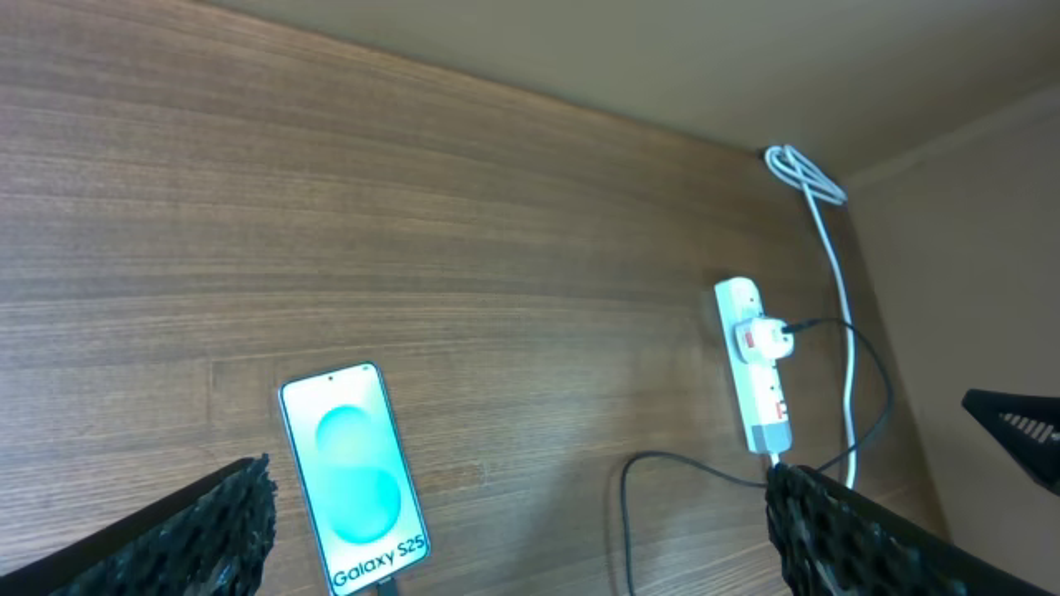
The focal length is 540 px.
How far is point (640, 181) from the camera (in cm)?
63.7
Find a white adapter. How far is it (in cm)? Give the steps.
Pixel: (759, 341)
Endpoints: (745, 279), (782, 450)
Size in the image = √((782 − 745)² + (450 − 279)²) = 175 px
Physical size ≈ 20.2 cm
Distance from the camera = focal length × physical size ÷ size in the image = 540 × 20.2 ÷ 175 = 62.3 cm
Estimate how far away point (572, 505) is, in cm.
46.2
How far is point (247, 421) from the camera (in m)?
0.349
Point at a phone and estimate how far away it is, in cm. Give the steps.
Pixel: (366, 515)
Endpoints: (304, 492), (406, 463)
Size in the image = √((406 − 304)² + (492 − 463)²) = 106 px
Physical size ≈ 6.9 cm
Distance from the camera = focal length × physical size ÷ size in the image = 540 × 6.9 ÷ 106 = 35.2 cm
